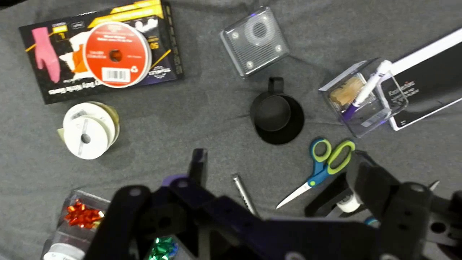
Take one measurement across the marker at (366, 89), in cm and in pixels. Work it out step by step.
Actual span ~ 13.0 cm
Edges: (343, 118), (389, 61)
Span in the image = sqrt((389 - 343)**2 + (118 - 61)**2) = 73 px
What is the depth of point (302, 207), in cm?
58.9
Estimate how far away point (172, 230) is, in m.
0.116
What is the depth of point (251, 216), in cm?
8.9
